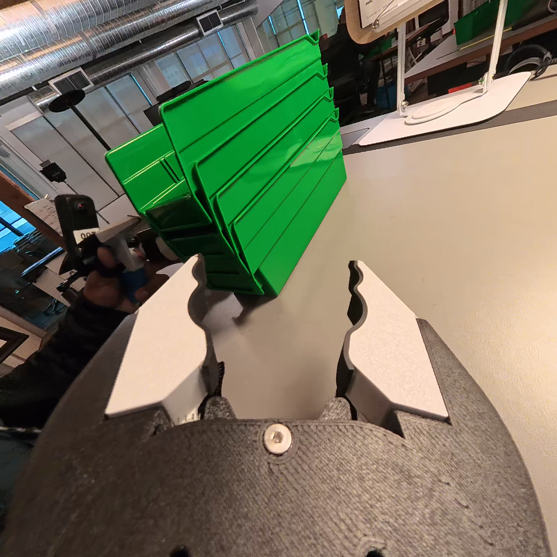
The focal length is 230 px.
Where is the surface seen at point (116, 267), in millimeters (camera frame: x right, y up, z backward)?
(-225, 15, -324)

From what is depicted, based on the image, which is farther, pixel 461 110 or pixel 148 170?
pixel 461 110

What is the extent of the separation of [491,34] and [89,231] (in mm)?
1912

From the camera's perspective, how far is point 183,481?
0.145ft

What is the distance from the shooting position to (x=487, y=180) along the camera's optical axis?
0.802 feet

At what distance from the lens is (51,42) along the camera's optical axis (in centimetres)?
330.8

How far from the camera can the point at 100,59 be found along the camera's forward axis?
4700 mm

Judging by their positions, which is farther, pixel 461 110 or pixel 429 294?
pixel 461 110

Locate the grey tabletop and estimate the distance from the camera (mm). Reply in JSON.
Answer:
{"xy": [452, 241], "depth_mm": 209}

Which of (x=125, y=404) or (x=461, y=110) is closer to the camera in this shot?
(x=125, y=404)

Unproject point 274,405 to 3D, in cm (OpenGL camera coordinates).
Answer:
(-0.3, -9.6, -17.6)

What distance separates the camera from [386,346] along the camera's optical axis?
0.254ft

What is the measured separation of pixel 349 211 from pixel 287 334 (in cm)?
20.1

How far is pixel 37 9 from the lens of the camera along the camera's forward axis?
293.7cm

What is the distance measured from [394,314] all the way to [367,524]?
0.07 meters

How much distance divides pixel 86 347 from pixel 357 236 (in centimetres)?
41.7

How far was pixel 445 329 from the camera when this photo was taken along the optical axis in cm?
16.0

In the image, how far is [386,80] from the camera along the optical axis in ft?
11.73
